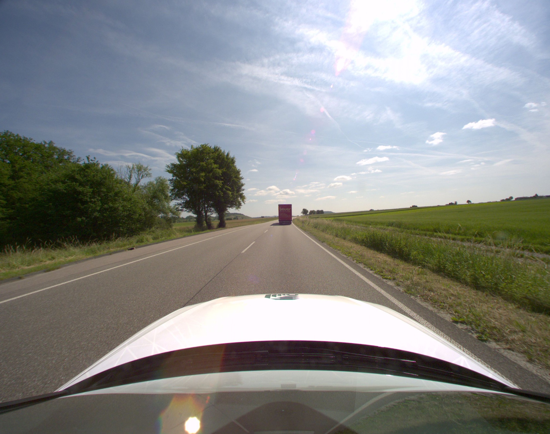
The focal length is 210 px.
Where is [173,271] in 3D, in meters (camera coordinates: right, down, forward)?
(-3.12, 1.64, 6.08)

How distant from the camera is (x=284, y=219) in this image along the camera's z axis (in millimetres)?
38728

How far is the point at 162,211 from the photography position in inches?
1553

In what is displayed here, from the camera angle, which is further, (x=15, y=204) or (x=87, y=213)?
(x=15, y=204)

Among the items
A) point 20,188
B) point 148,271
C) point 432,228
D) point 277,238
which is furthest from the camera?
point 20,188

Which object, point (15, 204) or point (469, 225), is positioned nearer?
point (469, 225)

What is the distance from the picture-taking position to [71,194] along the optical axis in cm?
2281

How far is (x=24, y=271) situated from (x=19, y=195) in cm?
3512

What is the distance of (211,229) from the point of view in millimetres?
31057

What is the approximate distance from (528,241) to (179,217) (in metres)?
46.6

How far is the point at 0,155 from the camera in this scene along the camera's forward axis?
97.1 feet

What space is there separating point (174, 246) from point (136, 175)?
105 ft

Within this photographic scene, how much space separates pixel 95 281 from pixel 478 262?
31.3 ft

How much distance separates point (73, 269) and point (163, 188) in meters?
33.9

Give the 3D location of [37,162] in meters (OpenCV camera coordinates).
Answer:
(-44.99, -9.80, 38.34)

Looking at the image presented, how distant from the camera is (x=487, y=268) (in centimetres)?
457

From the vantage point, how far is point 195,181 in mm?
28205

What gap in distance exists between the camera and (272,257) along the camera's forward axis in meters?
7.78

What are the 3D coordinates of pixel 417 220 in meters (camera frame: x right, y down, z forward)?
(14.01, 0.52, 20.76)

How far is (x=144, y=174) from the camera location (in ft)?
119

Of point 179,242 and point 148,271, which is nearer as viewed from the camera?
point 148,271

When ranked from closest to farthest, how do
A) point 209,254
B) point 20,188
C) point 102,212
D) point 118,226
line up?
point 209,254 → point 102,212 → point 118,226 → point 20,188

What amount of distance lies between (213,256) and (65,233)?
2356 centimetres
